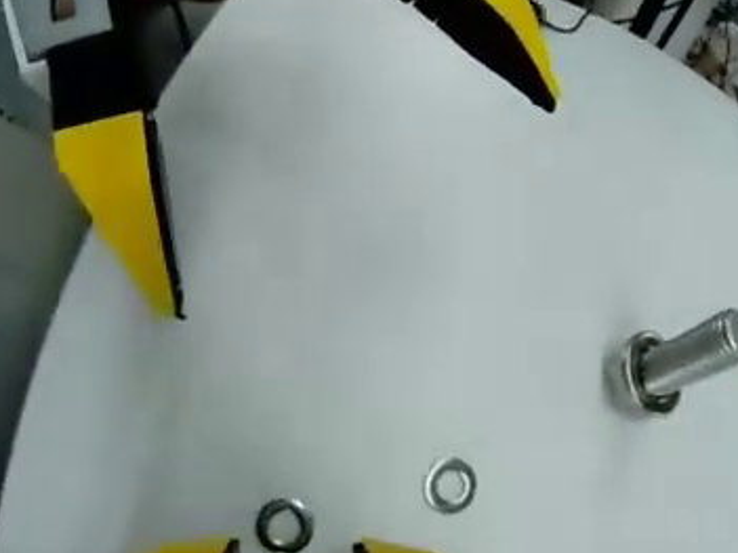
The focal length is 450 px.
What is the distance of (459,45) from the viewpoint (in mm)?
134

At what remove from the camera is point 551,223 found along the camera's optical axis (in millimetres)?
200

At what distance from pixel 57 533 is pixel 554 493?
18.3 centimetres

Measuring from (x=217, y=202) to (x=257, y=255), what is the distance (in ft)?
0.104

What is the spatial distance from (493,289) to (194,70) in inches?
7.55

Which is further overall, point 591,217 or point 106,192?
point 591,217

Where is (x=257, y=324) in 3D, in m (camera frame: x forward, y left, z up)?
(0.155, 0.040, -0.017)

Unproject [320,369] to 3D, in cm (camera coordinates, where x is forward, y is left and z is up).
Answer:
(15.1, 1.6, -3.2)

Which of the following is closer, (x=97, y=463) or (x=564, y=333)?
(x=97, y=463)

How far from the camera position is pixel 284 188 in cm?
18.5

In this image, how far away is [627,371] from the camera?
15.5cm

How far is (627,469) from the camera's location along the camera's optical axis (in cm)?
15.2

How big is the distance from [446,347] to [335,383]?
44 millimetres

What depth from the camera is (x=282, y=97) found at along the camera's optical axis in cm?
21.2

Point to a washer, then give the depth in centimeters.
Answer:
(284, 526), 12.5 centimeters

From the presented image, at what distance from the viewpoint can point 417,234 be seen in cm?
18.3

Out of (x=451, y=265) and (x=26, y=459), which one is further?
(x=451, y=265)

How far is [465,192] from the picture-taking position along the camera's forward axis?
0.199m
